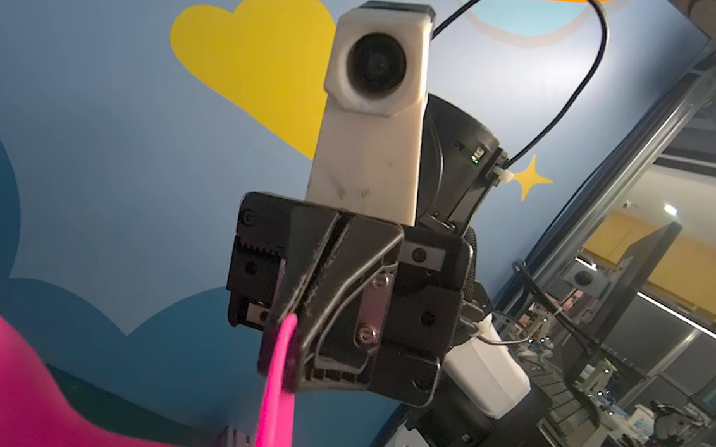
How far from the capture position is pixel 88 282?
24.91 inches

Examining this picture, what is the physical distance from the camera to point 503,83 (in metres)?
0.711

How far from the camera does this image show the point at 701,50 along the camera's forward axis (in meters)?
0.772

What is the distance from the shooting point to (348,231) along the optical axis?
162mm

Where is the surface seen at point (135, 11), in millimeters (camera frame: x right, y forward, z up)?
(-307, 544, 271)

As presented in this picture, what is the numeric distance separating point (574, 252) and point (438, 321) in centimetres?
68.2

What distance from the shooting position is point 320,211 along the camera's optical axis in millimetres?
171

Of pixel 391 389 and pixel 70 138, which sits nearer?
pixel 391 389

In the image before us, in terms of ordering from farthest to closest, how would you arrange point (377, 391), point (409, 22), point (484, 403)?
point (484, 403) > point (377, 391) > point (409, 22)

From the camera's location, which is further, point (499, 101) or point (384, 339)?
point (499, 101)

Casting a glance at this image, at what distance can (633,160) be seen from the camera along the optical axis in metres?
0.768

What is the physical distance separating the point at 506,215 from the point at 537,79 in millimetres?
199

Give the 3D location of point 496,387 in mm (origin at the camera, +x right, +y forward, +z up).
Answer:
(125, 442, -149)

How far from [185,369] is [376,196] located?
689 mm

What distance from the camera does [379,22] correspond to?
0.157 meters

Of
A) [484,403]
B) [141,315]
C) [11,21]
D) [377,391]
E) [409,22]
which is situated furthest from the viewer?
[141,315]

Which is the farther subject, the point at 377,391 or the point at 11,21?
the point at 11,21

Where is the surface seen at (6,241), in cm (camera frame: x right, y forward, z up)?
(-56.3, 57.8, -2.6)

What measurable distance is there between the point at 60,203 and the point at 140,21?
28.5 centimetres

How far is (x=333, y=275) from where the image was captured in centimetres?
14.4

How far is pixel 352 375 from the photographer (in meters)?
0.161

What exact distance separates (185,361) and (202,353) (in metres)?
0.035

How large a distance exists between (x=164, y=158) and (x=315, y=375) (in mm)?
563
